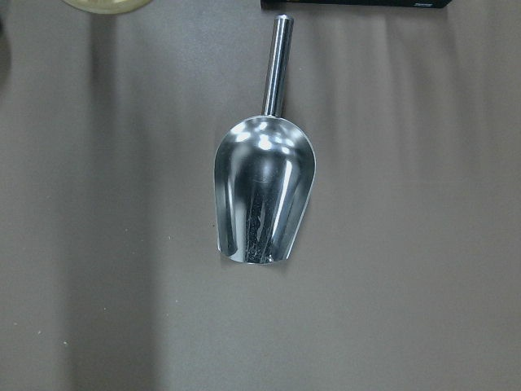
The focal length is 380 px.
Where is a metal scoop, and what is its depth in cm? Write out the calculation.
Position in the image: (264, 158)
Opposite edges: (223, 139), (308, 139)
Size in pixels = 308 - 223 = 85 px
Actual size ≈ 7.9 cm
Depth = focal length · actual size / size in pixels = 380 · 7.9 / 85 = 35.3 cm
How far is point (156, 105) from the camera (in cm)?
38.7
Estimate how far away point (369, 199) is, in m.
0.403
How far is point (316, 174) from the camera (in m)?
0.402
